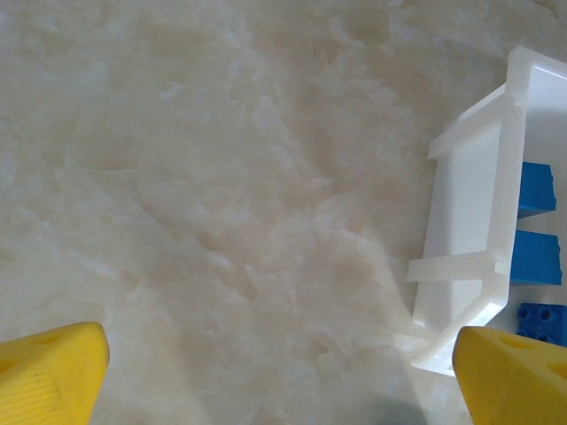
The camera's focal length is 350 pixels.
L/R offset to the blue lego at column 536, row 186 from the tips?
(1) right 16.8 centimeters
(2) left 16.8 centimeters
1
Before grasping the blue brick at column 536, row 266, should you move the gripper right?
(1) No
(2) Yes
2
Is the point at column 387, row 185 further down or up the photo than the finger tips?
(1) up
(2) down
1
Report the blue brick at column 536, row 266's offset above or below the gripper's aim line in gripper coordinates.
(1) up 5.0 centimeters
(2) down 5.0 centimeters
2
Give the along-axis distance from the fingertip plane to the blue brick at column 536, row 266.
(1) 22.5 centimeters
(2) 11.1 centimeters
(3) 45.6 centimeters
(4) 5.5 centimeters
2
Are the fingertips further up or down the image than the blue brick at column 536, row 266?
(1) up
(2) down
2
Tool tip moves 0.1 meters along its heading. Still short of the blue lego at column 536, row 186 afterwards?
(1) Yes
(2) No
1
